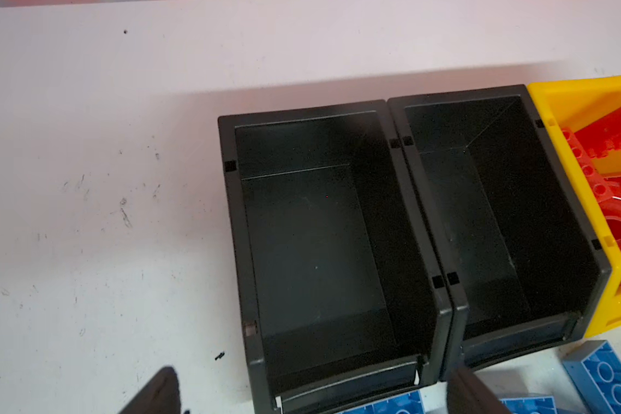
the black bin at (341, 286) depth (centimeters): 28.7
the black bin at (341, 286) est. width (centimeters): 11.9
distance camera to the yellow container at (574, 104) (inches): 12.6
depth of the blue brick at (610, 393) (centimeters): 27.1
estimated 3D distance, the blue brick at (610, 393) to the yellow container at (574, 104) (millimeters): 216
